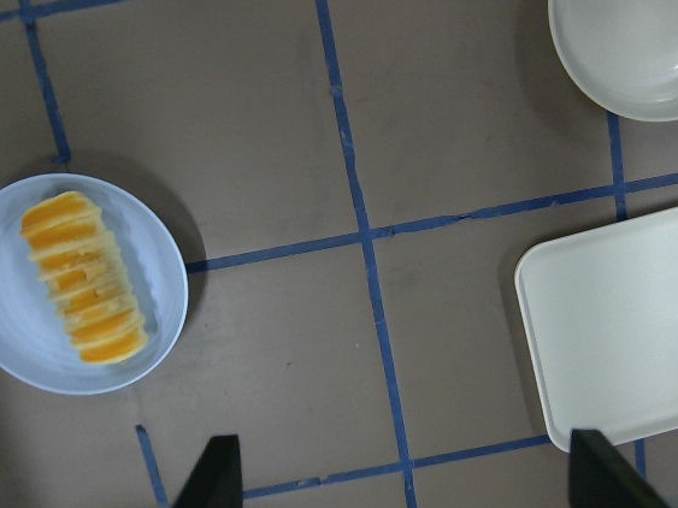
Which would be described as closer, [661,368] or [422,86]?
[422,86]

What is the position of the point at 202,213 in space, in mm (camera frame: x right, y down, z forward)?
(-121, -36, 503)

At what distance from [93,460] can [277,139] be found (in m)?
0.36

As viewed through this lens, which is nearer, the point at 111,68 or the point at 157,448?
the point at 111,68

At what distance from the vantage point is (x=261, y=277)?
516mm

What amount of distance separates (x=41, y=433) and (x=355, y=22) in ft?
1.58

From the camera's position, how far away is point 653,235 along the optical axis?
0.51m

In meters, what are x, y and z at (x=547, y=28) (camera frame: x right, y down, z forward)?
(0.178, -0.194, 0.470)

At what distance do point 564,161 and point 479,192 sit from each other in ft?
0.26

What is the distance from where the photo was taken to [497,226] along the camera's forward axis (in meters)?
0.51

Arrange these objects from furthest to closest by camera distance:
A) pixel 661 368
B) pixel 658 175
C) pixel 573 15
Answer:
pixel 661 368 > pixel 658 175 > pixel 573 15

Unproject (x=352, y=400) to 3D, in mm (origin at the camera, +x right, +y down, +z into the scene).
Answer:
(13, 141, 542)

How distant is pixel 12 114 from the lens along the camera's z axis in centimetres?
48.4

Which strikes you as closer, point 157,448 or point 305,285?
point 305,285

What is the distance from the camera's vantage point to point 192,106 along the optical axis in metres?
0.48

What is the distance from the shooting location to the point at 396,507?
1.863 ft

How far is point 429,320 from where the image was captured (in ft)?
1.72

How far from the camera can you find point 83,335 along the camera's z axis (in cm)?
47.7

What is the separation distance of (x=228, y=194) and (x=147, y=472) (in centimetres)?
28.7

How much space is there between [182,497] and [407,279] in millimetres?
411

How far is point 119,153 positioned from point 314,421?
30.5 centimetres

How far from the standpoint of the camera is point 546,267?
51.2 cm

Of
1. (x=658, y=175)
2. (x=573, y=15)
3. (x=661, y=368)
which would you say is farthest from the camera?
(x=661, y=368)
